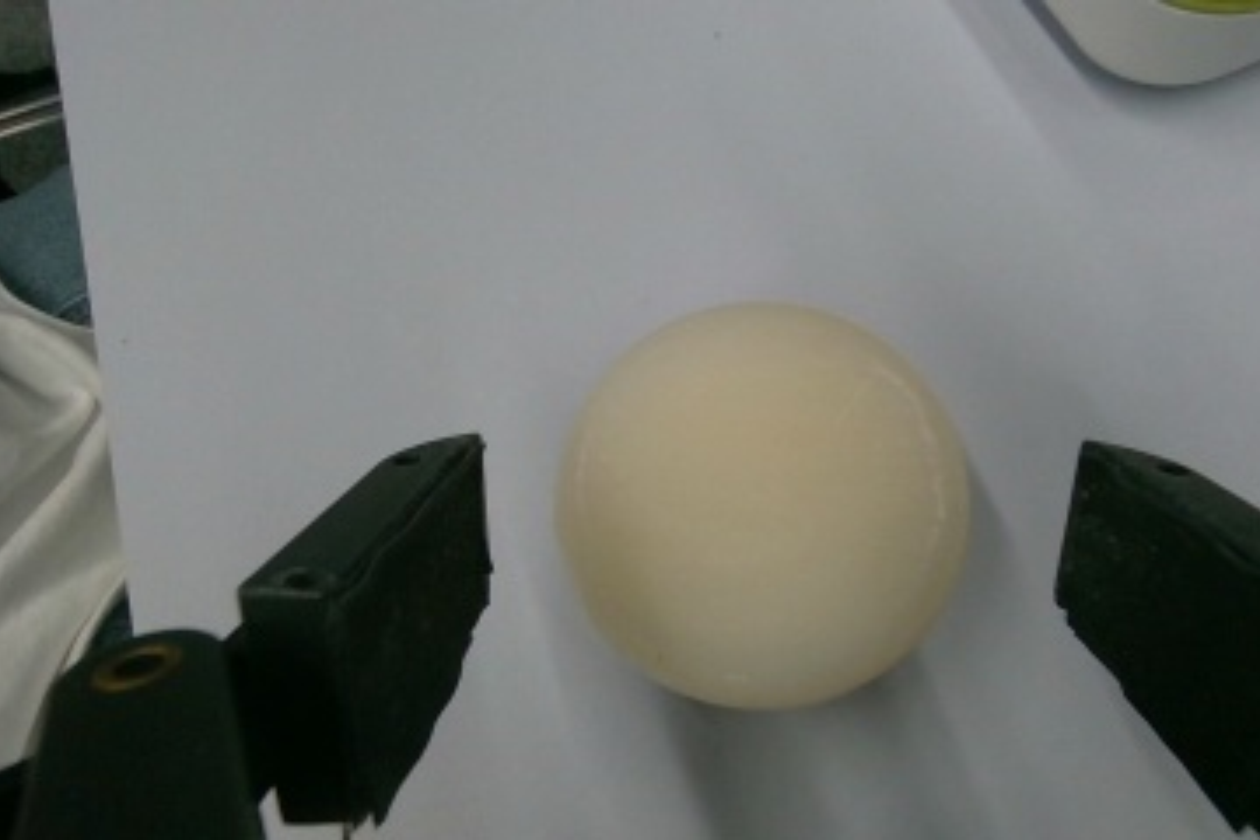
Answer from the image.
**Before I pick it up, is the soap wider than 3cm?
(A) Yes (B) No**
(A)

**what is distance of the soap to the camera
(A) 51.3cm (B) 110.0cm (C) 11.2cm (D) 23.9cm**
(C)

